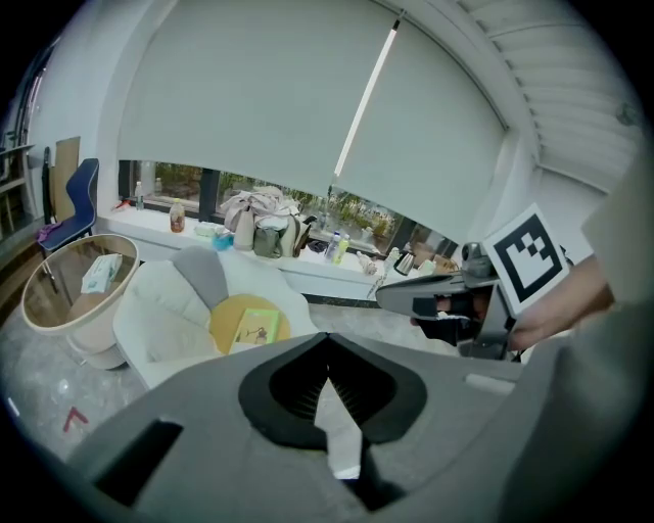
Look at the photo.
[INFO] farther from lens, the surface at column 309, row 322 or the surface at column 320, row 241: The surface at column 320, row 241
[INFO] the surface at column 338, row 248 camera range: 1.05 m
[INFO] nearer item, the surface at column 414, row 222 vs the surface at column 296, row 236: The surface at column 296, row 236
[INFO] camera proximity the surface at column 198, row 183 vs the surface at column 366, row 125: The surface at column 366, row 125
